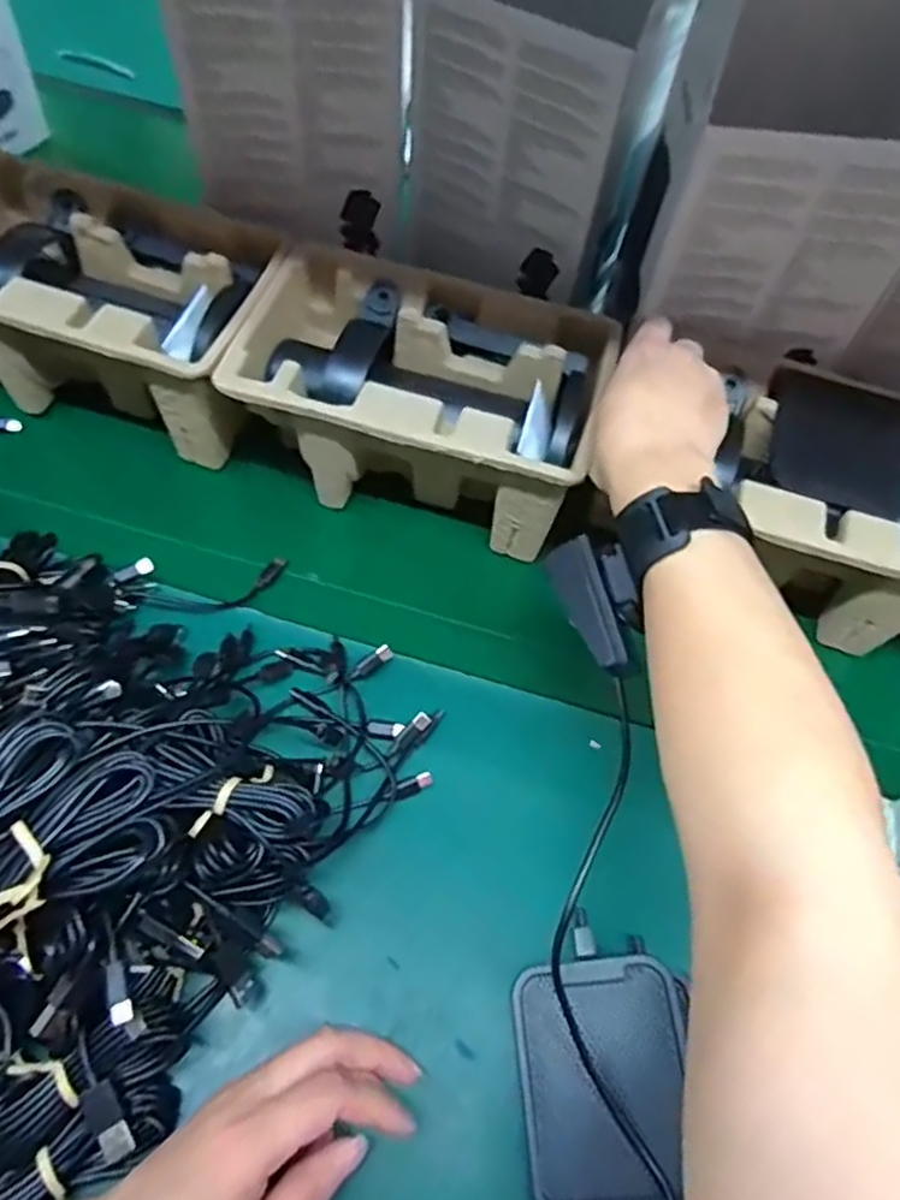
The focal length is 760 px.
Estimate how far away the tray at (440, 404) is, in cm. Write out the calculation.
Edges: (220, 360), (588, 461)
Actual size ≈ 25.6 cm
Size in the image = √((588 − 220)² + (461 − 360)²) = 382 px
Depth = focal length × actual size / size in the image = 760 × 25.6 / 382 = 50.9 cm
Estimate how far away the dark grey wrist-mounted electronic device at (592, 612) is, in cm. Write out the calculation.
Edges: (567, 541), (630, 667)
Actual size ≈ 7.0 cm
Size in the image = √((630 − 567)² + (667 − 541)²) = 141 px
Depth = focal length × actual size / size in the image = 760 × 7.0 / 141 = 37.7 cm
